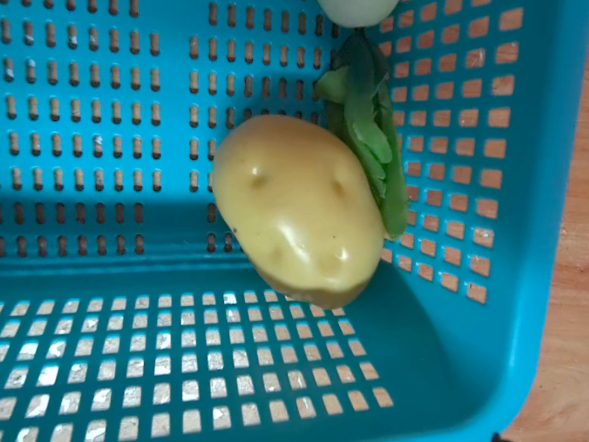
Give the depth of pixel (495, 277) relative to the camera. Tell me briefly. Somewhere near 16.4cm.
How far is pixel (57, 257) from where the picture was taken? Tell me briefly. 20.7cm, roughly.
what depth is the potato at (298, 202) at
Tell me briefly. About 18.1cm from the camera.
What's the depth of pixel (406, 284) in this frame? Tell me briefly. Close to 20.6cm.
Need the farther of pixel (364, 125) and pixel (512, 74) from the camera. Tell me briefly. pixel (364, 125)
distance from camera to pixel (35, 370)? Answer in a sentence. It's roughly 16.1cm from the lens.
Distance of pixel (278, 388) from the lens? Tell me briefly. Somewhere near 16.8cm.
